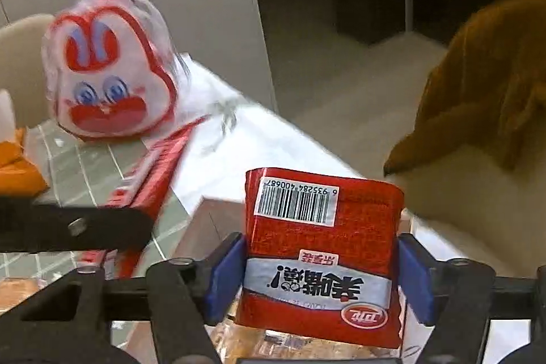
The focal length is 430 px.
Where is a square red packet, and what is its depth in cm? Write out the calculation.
Position in the image: (321, 236)
Endpoints: (317, 337), (328, 176)
Size in pixels = sqrt((328 - 317)**2 + (337 - 176)**2) = 161 px
Physical size ~ 5.0 cm
Depth = focal length * physical size / size in pixels = 430 * 5.0 / 161 = 13.4 cm
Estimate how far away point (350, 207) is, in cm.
12.9
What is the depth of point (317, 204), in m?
0.130
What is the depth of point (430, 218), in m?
0.827
